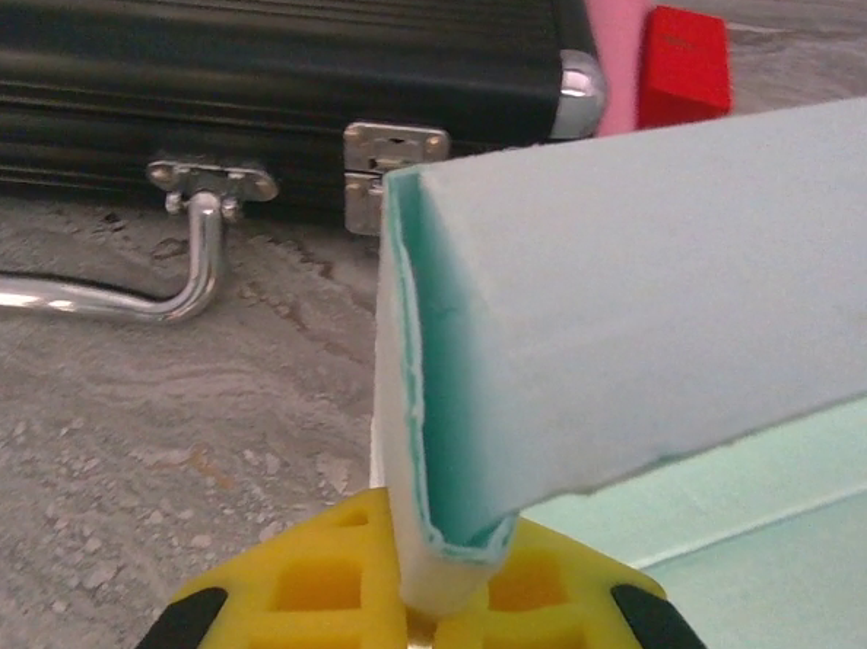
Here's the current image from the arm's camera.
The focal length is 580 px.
Query: By how much, and which way, is the red block off to the side of the gripper?
Result: About 3.9 in to the right, I think.
Query: By how much, and which way, is the black case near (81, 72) off to the side of the gripper?
Result: About 3.2 in to the left, I think.
Query: How far ahead, along the approach direction, is the black case from the gripper fingers?
Result: I'd say 3.1 in.
Query: Looking down the gripper's axis, how far ahead of the tips is the red block?
Result: It's 6.2 in.
